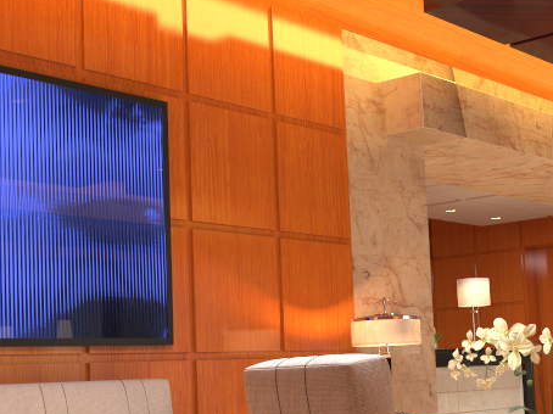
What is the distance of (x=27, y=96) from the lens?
577cm

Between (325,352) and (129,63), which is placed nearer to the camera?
(129,63)

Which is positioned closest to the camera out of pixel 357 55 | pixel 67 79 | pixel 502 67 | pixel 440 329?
pixel 67 79

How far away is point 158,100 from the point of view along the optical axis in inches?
254

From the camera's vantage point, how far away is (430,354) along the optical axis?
330 inches

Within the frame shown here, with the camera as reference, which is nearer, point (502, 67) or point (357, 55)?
point (357, 55)

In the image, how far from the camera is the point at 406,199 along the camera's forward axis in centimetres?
842

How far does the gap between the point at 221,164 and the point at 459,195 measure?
243 inches

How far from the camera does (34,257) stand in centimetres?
566

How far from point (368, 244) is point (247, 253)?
136 centimetres

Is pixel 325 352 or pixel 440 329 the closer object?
pixel 325 352

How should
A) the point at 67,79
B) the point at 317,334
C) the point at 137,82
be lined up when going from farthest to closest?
the point at 317,334
the point at 137,82
the point at 67,79

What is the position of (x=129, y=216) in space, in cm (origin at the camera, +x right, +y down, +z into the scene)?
(-83, 5, 618)

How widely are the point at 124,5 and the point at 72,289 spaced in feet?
5.76

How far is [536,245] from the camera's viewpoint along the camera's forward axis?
51.5ft

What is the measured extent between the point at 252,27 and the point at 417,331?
230cm

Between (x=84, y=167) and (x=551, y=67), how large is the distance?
598 centimetres

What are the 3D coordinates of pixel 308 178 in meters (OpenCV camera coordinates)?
(0.23, -0.20, 7.50)

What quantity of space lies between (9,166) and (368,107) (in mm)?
3358

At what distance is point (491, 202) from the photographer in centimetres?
1315

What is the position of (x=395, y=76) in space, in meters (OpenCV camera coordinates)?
(0.94, -1.03, 8.53)

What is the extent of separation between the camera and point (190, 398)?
6.41m

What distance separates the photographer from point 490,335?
13.3 feet
